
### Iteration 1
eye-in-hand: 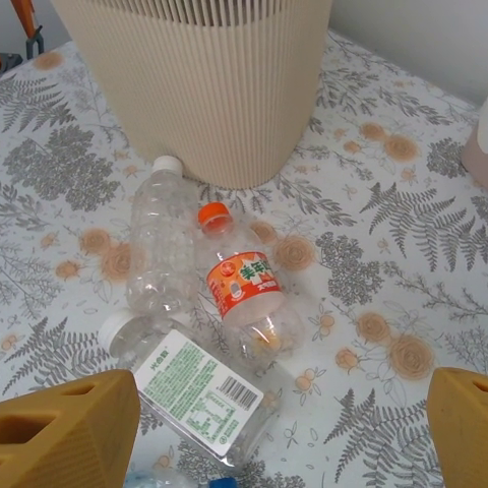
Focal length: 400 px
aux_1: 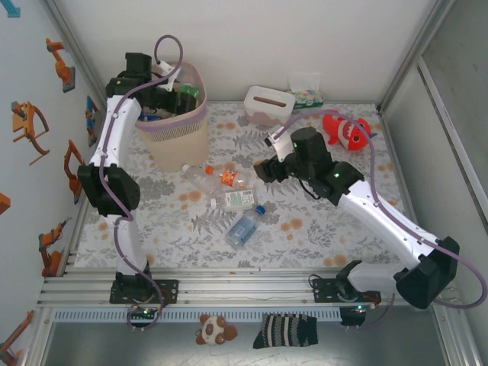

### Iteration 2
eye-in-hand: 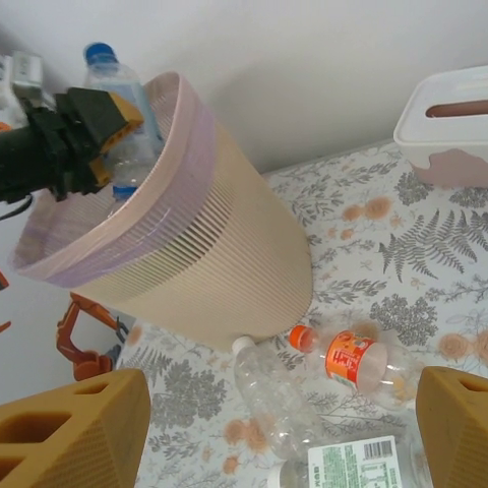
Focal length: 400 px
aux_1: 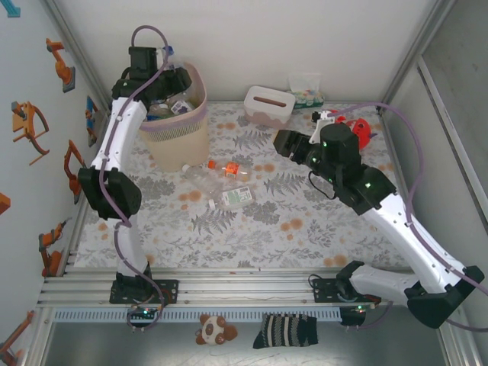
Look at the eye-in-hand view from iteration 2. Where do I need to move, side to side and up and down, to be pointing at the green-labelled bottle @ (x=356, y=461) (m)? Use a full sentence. The in-plane displacement between the gripper axis and the green-labelled bottle @ (x=356, y=461) amounts to 0.071 meters to the right and 0.281 meters down.
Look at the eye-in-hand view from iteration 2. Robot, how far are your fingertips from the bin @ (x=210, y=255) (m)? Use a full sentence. The distance from the fingertips to the bin @ (x=210, y=255) is 0.341 meters.
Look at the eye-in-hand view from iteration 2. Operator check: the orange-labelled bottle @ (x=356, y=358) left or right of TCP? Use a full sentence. With respect to the fingers, the orange-labelled bottle @ (x=356, y=358) is located on the right.
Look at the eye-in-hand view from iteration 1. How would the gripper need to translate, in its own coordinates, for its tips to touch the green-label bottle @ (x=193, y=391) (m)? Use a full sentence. The fingertips will meet the green-label bottle @ (x=193, y=391) after a gripper-frame move of 0.067 meters to the left, 0.165 meters down and 0.154 meters forward.
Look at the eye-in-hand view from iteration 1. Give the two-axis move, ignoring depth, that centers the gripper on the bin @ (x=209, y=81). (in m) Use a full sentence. The in-plane displacement between the gripper axis and the bin @ (x=209, y=81) amounts to 0.058 meters to the left and 0.046 meters up.
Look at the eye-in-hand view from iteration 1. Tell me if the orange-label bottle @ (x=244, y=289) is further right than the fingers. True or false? false
